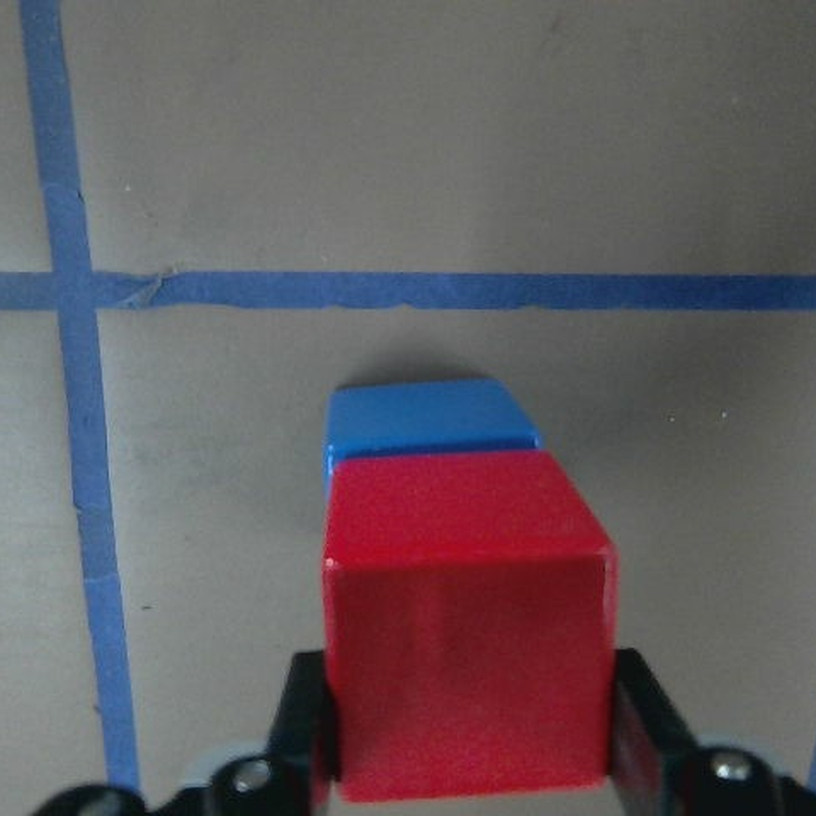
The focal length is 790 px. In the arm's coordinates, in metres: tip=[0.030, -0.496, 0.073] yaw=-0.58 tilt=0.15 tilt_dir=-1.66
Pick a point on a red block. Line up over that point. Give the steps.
Red block: pixel (463, 646)
Going straight down, the gripper lands at: (466, 697)
Offset right in the picture: about -0.004 m
Offset up in the picture: about 0.024 m
Picture right, in the arm's axes = (cos(yaw), sin(yaw)) = (cos(-0.58), sin(-0.58)) = (0.836, -0.548)
Picture up, in the arm's axes = (-sin(yaw), cos(yaw)) = (0.548, 0.836)
Move = offset right * picture right + offset up * picture up = -0.004 * (0.836, -0.548) + 0.024 * (0.548, 0.836) = (0.010, 0.022) m
Target = tip + move = (0.030, -0.496) + (0.010, 0.022) = (0.040, -0.474) m
Distance to move = sqrt(0.010^2 + 0.022^2) = 0.024 m
Lined up already (within 0.02 m)? 0.024 >= 0.02, so no
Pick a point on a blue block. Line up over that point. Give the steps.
Blue block: pixel (429, 422)
Going straight down, the gripper lands at: (466, 697)
Offset right in the picture: about -0.003 m
Offset up in the picture: about 0.047 m
Picture right, in the arm's axes = (cos(yaw), sin(yaw)) = (cos(-0.58), sin(-0.58)) = (0.836, -0.548)
Picture up, in the arm's axes = (-sin(yaw), cos(yaw)) = (0.548, 0.836)
Move = offset right * picture right + offset up * picture up = -0.003 * (0.836, -0.548) + 0.047 * (0.548, 0.836) = (0.023, 0.041) m
Target = tip + move = (0.030, -0.496) + (0.023, 0.041) = (0.053, -0.455) m
Distance to move = sqrt(0.023^2 + 0.041^2) = 0.047 m
Lined up already (within 0.02 m)? 0.047 >= 0.02, so no
